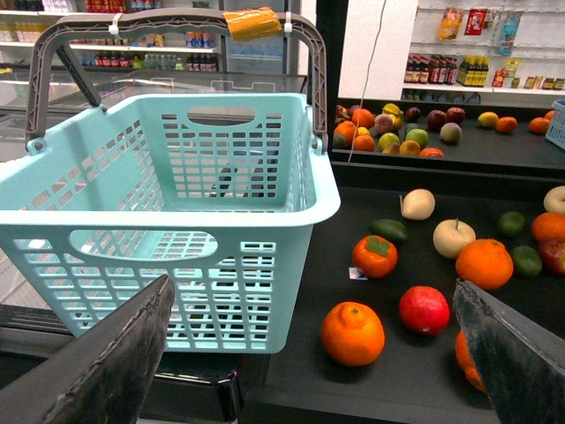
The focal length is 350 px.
Would you say the teal basket at (177, 177) is behind pixel (318, 136), depth-wise, from the camera's view?
Answer:
Yes.
Compute the norm of the vector from pixel (258, 208) to the teal basket at (177, 177). Roughly is fine.
Answer:
14 centimeters.
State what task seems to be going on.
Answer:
Possibly picking produce to put in a basket.
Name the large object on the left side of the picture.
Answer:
It is a pale teal plastic shopping basket with a raised dark handle.
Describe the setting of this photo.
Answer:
It looks like a grocery store or a mock-up of one, with stocked shelves in the background.
